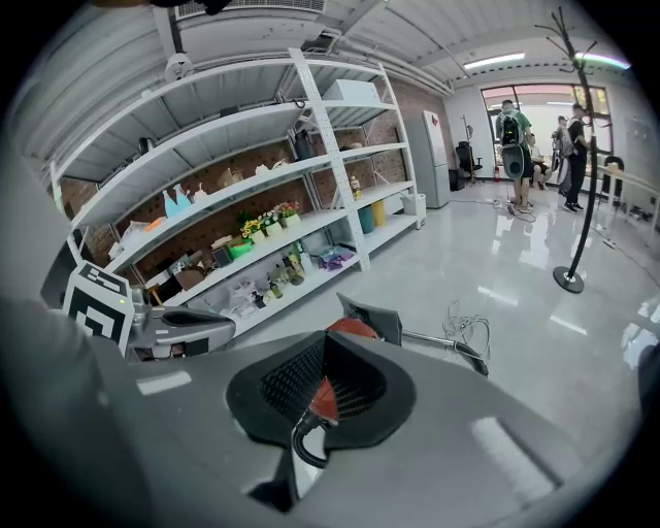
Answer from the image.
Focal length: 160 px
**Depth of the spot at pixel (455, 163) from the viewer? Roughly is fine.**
Approximately 3.3 metres.

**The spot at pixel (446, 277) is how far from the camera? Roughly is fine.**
Approximately 1.0 metres.

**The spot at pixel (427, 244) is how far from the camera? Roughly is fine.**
Approximately 1.4 metres.

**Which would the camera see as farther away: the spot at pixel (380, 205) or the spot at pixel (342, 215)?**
The spot at pixel (380, 205).

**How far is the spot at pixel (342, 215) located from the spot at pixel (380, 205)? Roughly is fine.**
Approximately 0.7 metres.

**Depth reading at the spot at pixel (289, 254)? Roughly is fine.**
Approximately 1.2 metres.

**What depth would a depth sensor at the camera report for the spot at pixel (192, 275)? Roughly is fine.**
Approximately 0.7 metres.

